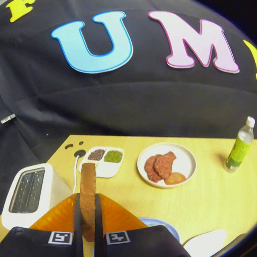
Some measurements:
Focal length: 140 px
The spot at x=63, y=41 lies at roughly 18.0 inches from the camera.
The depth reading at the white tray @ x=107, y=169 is 18.3 inches.
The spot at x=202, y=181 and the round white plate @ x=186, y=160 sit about 4.3 inches from each other.
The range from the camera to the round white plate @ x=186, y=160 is 18.3 inches.
